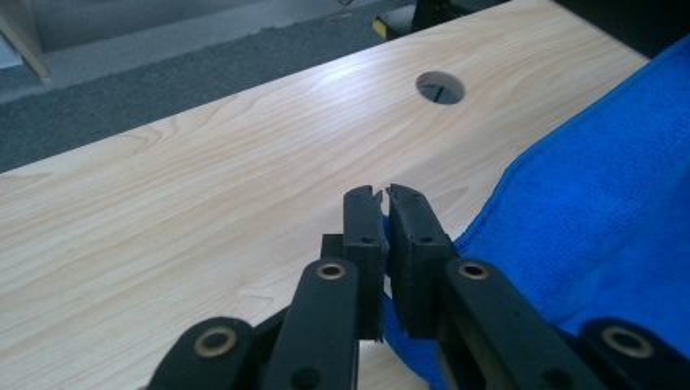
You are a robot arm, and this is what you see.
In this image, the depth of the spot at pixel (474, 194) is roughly 11.0 in.
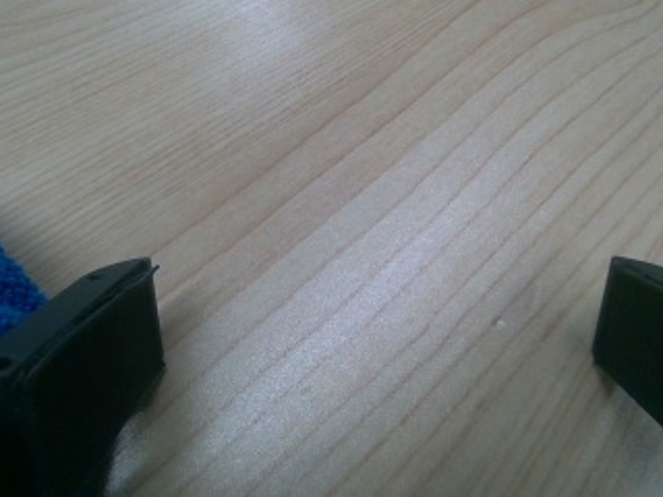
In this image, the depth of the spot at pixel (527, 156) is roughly 4.7 in.
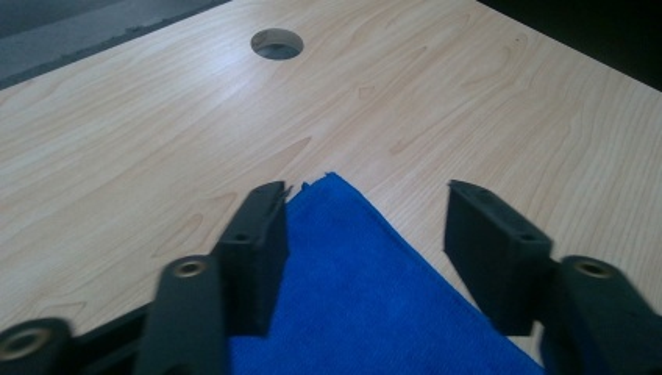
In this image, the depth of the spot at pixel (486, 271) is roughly 3.2 in.
